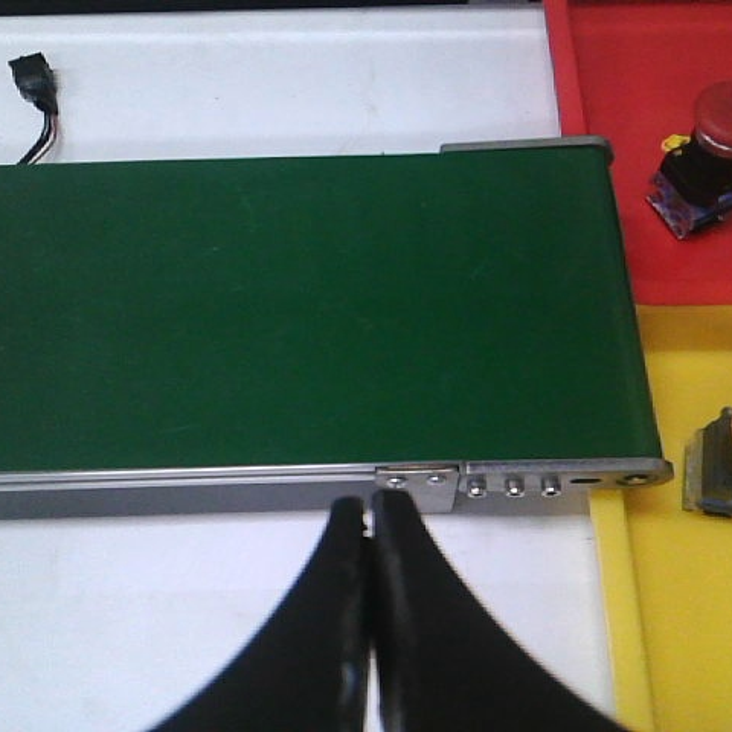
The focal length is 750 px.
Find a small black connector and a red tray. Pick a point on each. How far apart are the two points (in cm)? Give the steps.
Small black connector: at (34, 80), depth ≈ 45.1 cm
Red tray: at (635, 60), depth ≈ 46.0 cm
Gap in the image plane ≈ 36.1 cm
Depth gap = 46.0 - 45.1 = 0.9 cm
Distance = sqrt(gap in the image plane^2 + depth gap^2) = sqrt(36.1^2 + 0.9^2) = 36.1 cm
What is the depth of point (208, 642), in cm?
32.7
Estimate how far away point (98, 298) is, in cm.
32.3
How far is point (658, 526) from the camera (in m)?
0.340
